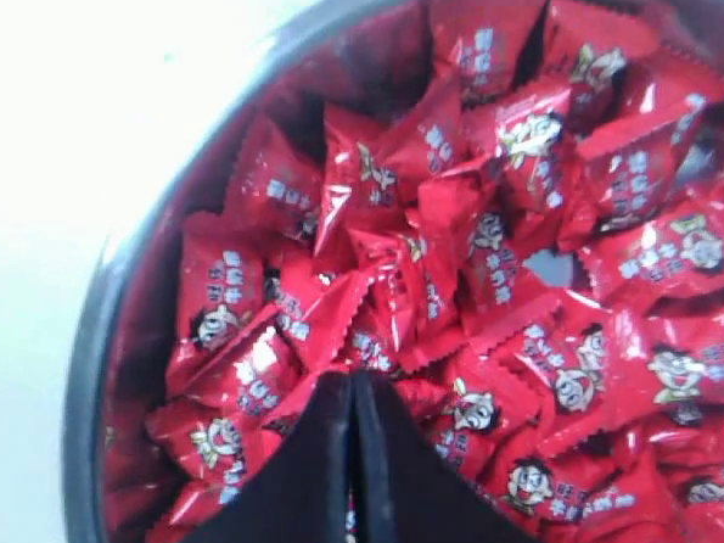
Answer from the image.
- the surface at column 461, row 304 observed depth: 161 mm
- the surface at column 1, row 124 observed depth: 175 mm
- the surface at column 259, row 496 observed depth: 74 mm
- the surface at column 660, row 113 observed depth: 156 mm
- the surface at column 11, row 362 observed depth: 173 mm
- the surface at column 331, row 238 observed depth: 158 mm
